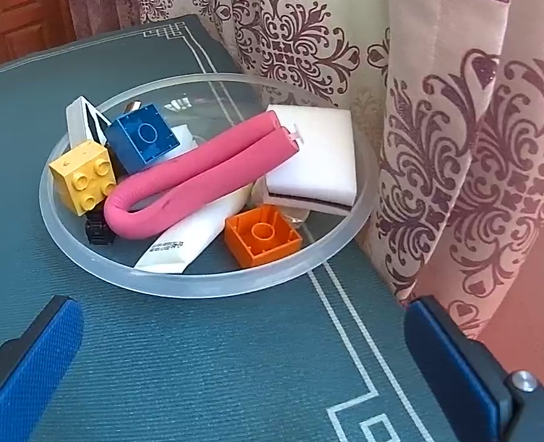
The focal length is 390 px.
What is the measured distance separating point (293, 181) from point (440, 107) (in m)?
0.081

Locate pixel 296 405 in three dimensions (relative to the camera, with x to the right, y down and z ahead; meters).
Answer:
(0.013, 0.087, 0.166)

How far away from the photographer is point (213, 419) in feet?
0.525

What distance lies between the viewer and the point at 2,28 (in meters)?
1.054

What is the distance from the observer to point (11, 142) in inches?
13.12

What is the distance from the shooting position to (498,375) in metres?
0.071

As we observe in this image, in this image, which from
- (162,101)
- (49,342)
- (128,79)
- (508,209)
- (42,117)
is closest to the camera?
(49,342)

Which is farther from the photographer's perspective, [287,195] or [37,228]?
[37,228]

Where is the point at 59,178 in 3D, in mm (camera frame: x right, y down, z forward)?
(-120, -23, 193)

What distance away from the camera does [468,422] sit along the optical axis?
0.070 m

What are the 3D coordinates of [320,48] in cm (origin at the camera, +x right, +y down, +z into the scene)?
(3.9, -13.1, 27.2)

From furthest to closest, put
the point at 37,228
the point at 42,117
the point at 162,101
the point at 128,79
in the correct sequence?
the point at 128,79 → the point at 42,117 → the point at 162,101 → the point at 37,228

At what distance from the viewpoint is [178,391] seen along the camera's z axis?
0.560 feet

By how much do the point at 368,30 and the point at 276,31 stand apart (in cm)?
7.5

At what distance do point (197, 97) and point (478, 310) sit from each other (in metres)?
0.281

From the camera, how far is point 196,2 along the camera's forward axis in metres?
0.606

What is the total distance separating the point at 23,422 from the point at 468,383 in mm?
101

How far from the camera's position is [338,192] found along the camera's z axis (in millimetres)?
192

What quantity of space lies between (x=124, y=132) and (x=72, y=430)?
16.2 centimetres

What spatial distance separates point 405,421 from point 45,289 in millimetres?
217

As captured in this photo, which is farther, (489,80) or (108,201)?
(108,201)

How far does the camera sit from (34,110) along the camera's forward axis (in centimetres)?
38.1
